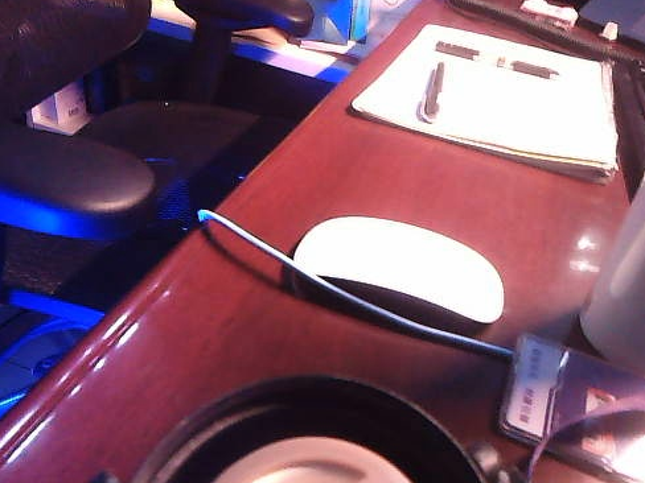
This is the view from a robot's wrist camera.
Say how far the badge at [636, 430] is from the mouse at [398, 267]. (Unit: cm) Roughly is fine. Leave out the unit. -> 13
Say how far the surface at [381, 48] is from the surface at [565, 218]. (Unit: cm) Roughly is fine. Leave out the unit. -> 32
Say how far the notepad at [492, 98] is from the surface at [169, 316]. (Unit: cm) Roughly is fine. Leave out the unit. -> 39
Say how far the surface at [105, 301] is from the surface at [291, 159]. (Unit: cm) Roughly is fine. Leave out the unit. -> 33
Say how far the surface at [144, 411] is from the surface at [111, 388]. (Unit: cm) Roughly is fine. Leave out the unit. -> 2
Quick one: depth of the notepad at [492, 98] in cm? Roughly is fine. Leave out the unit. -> 56
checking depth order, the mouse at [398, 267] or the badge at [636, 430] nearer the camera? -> badge
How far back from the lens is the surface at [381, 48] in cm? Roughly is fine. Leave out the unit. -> 65
